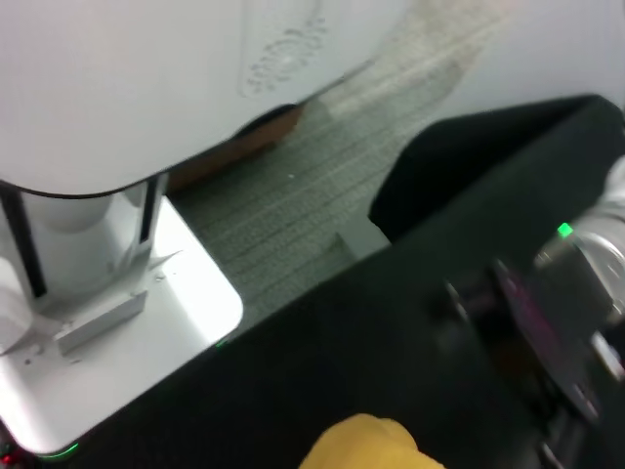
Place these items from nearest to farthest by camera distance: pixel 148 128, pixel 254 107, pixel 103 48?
pixel 103 48 → pixel 148 128 → pixel 254 107

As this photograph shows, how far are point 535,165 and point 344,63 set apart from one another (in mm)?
417

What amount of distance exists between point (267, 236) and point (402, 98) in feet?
2.020

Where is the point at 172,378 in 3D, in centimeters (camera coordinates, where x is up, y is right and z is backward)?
(-21.6, -22.3, -90.4)

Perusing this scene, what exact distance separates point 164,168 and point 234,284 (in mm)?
1019

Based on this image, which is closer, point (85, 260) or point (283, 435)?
point (283, 435)

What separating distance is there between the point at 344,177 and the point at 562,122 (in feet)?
2.648

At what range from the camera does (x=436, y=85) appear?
5.656 ft

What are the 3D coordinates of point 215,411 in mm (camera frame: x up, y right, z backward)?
(-137, -81, -463)

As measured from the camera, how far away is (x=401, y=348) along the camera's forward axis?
51.7 cm

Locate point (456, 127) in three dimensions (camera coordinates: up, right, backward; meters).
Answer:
(0.162, 0.204, -0.881)

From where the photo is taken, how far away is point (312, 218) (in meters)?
1.394

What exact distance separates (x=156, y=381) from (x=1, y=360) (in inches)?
8.43

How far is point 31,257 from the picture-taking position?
2.163ft

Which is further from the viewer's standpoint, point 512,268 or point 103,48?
point 512,268

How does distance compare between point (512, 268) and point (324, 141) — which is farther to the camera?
point (324, 141)

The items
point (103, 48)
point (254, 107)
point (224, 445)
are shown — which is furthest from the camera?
point (224, 445)

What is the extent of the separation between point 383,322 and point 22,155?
37.5cm

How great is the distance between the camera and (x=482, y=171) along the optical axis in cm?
85.8

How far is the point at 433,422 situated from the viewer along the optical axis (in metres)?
0.500

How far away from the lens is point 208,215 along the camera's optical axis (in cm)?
130.7

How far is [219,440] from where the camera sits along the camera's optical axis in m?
0.454

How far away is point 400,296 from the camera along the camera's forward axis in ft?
1.761
